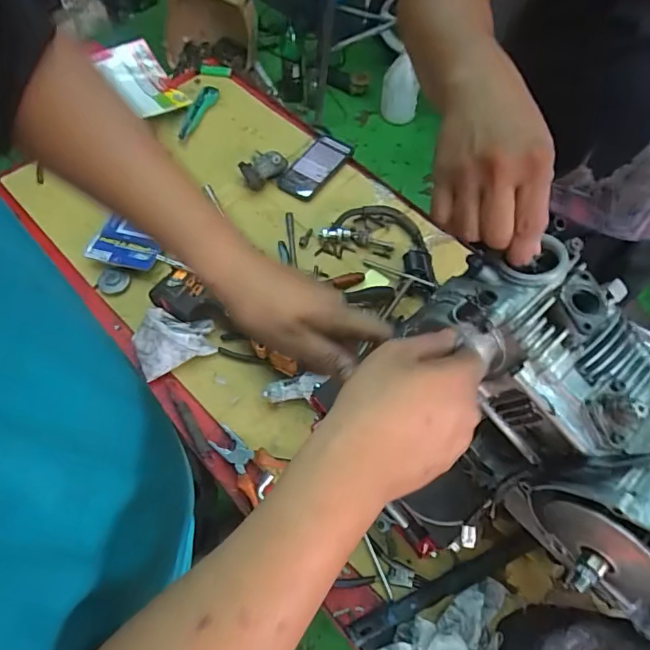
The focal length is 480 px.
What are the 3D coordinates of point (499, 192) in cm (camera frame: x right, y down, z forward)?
(12.4, -9.3, 34.9)

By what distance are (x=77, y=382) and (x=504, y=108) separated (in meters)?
0.342

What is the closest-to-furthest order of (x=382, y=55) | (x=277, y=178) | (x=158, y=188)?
(x=158, y=188), (x=277, y=178), (x=382, y=55)

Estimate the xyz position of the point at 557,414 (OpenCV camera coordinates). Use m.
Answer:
(0.182, 0.071, 0.378)

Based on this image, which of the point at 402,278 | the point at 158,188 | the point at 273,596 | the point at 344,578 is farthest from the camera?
the point at 402,278

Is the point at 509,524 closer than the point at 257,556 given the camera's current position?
No

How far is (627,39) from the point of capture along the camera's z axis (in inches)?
21.20

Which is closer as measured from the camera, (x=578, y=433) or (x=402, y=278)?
(x=578, y=433)

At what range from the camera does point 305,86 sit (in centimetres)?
228.8

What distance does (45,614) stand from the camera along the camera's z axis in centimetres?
22.2

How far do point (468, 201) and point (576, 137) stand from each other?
0.379 metres

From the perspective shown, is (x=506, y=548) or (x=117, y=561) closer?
(x=117, y=561)

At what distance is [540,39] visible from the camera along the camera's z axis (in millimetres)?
579

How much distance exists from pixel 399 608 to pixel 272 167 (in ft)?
2.594

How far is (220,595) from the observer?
237mm

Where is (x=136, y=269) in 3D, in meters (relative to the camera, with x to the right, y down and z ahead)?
(-0.332, -0.096, 0.852)

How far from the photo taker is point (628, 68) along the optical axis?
55.7 cm

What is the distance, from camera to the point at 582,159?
658 millimetres

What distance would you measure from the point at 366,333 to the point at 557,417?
0.166 metres

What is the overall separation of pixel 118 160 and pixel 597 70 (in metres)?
0.535

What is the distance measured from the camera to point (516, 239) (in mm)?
372

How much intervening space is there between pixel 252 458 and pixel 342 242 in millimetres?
426

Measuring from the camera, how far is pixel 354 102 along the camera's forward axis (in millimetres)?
2332
